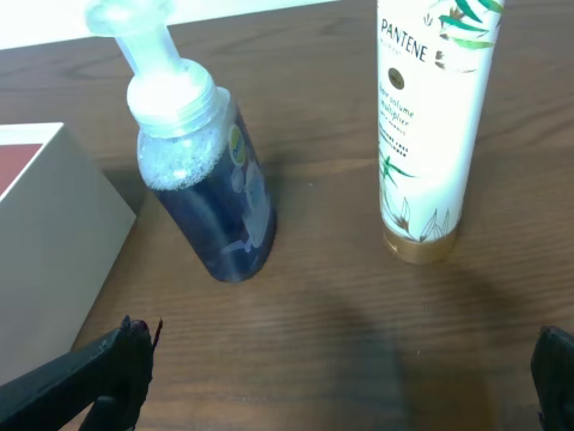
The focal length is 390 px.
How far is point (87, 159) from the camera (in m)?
0.259
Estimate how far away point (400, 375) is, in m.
0.207
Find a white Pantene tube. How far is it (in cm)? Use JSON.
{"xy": [435, 36], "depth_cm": 13.8}
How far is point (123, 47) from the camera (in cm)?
16.5
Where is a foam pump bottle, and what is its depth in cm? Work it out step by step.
Location: (196, 159)
Opposite edges: (138, 152), (239, 115)
Size in pixels = √((239 − 138)² + (152 − 115)²) = 108 px
Real size ≈ 5.5 cm
Depth = focal length × real size / size in pixels = 390 × 5.5 / 108 = 19.9 cm
